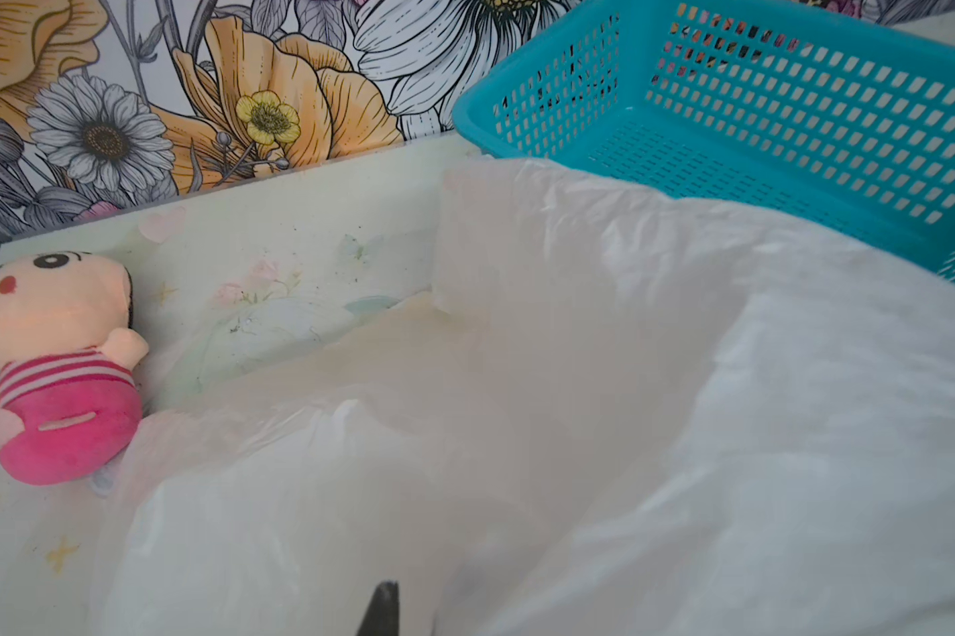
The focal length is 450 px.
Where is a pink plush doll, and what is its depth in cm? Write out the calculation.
Pixel: (43, 320)
Endpoints: (41, 255), (52, 483)
Size in pixels = √((52 - 41)² + (483 - 255)²) = 228 px
Physical size ≈ 16.2 cm
Distance = focal length · physical size / size in pixels = 450 · 16.2 / 228 = 32.0 cm
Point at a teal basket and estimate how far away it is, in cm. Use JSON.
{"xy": [695, 86], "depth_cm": 43.7}
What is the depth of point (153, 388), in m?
0.381
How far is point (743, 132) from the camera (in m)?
0.426
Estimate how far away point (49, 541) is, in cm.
32.8
